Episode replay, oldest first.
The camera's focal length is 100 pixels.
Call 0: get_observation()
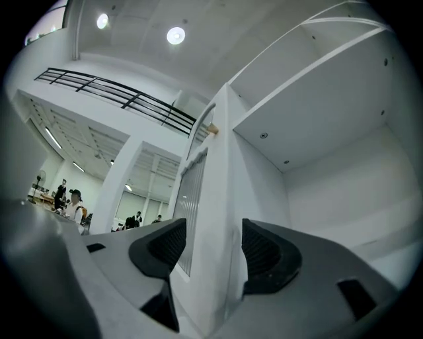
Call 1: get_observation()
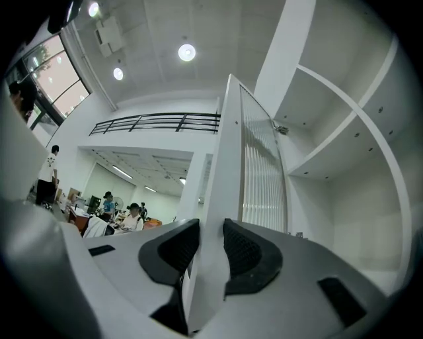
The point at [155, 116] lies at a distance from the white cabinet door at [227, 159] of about 129 inches.
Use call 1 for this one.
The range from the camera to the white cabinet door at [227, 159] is 5 inches.
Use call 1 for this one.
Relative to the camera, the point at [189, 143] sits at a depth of 67 inches.
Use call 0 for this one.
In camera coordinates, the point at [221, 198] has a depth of 4 inches.
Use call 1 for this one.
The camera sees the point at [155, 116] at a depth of 98 inches.
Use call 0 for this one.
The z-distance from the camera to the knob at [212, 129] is 7 inches.
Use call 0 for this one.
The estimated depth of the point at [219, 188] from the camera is 5 inches.
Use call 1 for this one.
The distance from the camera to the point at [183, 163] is 104 inches.
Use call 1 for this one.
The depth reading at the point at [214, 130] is 84 inches.
